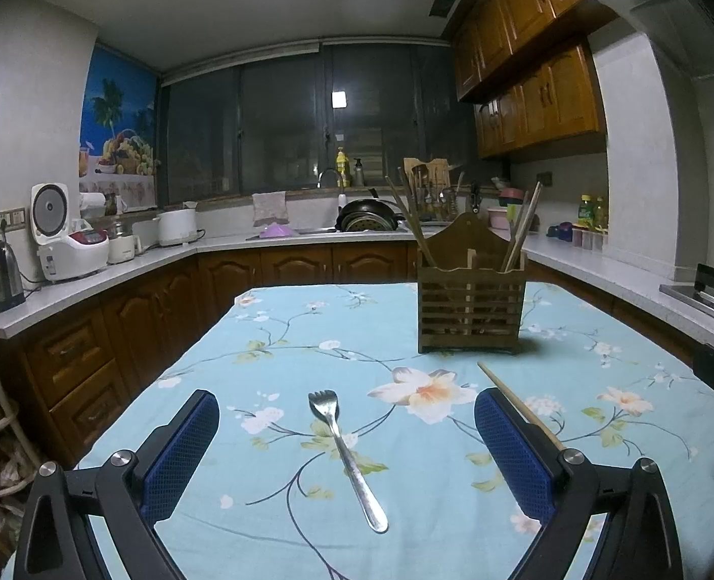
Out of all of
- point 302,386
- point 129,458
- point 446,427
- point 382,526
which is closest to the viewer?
point 129,458

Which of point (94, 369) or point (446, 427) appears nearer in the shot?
point (446, 427)

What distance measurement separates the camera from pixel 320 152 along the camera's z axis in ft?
6.258

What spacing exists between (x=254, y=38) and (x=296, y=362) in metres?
2.149

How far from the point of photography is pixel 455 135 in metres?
1.884

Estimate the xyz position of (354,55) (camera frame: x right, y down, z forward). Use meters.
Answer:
(0.006, -1.576, 1.739)

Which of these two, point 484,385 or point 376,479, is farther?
point 484,385

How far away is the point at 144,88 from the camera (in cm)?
145.8

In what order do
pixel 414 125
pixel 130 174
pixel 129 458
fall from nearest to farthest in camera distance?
pixel 129 458
pixel 130 174
pixel 414 125

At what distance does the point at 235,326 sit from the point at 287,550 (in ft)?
1.382

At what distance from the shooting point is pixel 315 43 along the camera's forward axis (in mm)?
1690

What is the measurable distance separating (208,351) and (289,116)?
188.9cm

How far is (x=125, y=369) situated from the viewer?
0.815 m

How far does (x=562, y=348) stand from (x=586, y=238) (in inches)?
44.60

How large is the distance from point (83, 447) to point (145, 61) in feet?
7.174

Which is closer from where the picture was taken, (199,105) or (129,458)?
(129,458)

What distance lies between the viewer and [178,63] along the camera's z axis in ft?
5.075

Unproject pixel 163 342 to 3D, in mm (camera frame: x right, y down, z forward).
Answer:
(-726, 194, 1043)

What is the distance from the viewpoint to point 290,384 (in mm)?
335

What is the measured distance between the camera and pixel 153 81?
154.2 cm

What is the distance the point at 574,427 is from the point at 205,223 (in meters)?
2.106

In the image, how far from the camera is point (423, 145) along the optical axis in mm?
1903

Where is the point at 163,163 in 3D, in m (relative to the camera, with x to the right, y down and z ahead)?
(-1.323, -0.893, 1.811)
